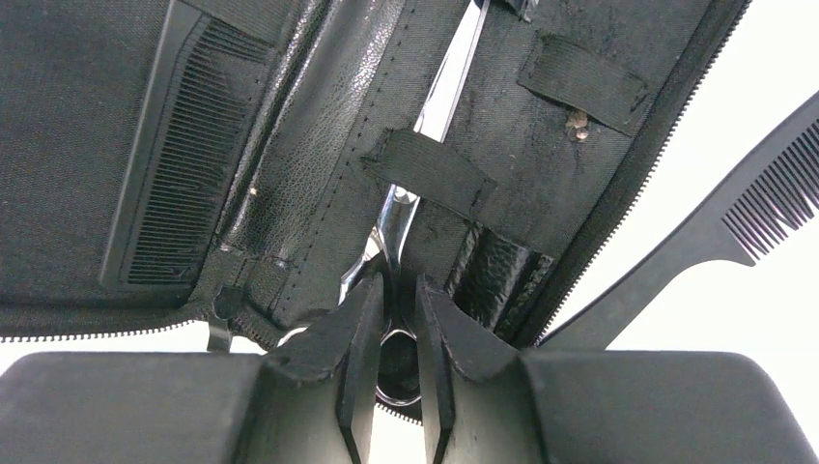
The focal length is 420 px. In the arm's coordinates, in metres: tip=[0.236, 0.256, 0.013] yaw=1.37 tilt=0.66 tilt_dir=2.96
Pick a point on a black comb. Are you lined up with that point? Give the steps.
Black comb: pixel (754, 208)
Going straight down, the gripper lands at: (397, 282)
Gap right in the image ≈ 0.129 m
Gap up in the image ≈ 0.026 m
Image right, in the arm's axes = (cos(yaw), sin(yaw)) = (cos(1.37), sin(1.37)) = (0.199, 0.980)
Image up, in the arm's axes = (-sin(yaw), cos(yaw)) = (-0.980, 0.199)
Move = gap right × image right + gap up × image up = 0.129 × (0.199, 0.980) + 0.026 × (-0.980, 0.199) = (0.000, 0.132) m
Target = tip + move = (0.236, 0.256) + (0.000, 0.132) = (0.236, 0.388) m
Distance to move = √(0.000² + 0.132²) = 0.132 m
Lined up (within 0.02 m)? 0.132 ≥ 0.02, so no
